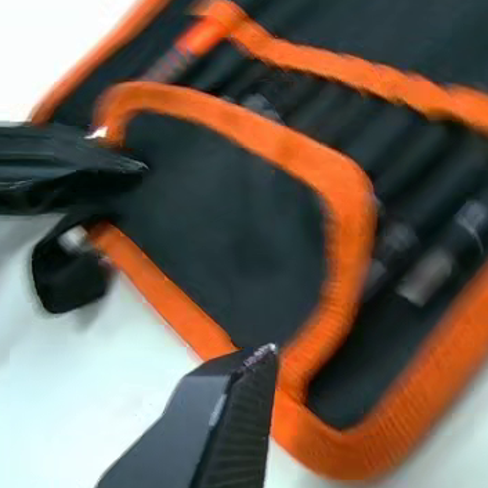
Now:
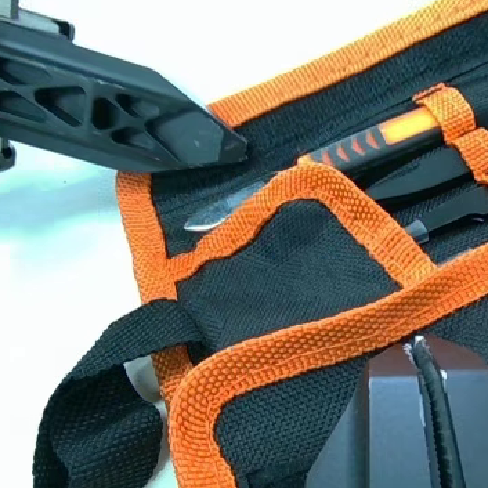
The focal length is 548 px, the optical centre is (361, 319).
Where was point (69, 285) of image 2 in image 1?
hidden
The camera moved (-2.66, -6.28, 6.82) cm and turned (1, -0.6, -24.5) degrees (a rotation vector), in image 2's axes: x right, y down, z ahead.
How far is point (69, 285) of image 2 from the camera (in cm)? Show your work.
In image 1: hidden, so can't triangulate
Depth by eye ≈ 15.4 cm
